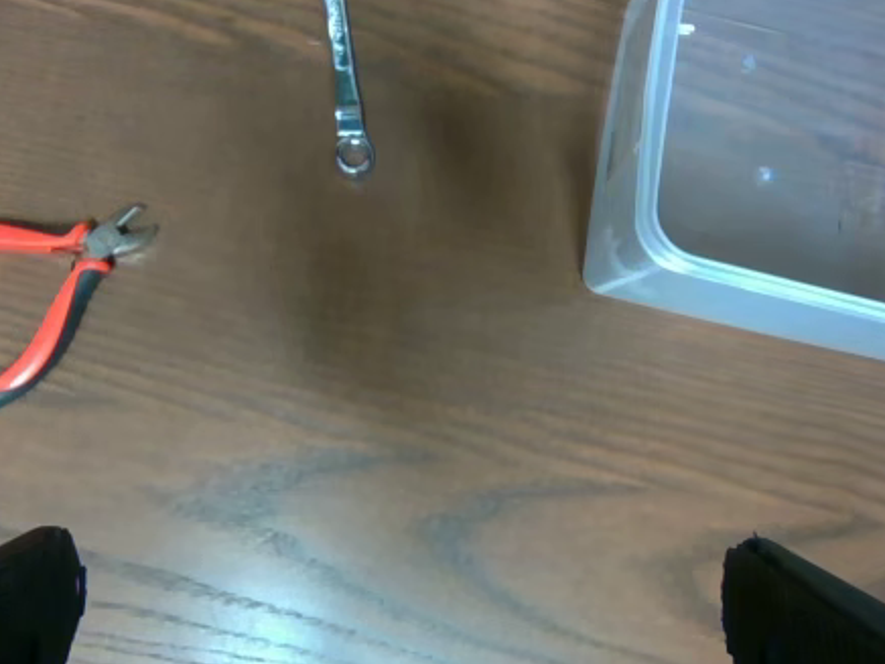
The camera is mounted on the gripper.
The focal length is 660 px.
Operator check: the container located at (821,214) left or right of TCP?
Right

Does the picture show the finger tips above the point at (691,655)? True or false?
True

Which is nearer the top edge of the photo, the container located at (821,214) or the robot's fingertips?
The container located at (821,214)

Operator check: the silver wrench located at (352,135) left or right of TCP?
Left

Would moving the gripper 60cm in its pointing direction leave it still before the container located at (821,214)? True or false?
False

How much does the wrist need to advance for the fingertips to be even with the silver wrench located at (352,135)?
10.1in

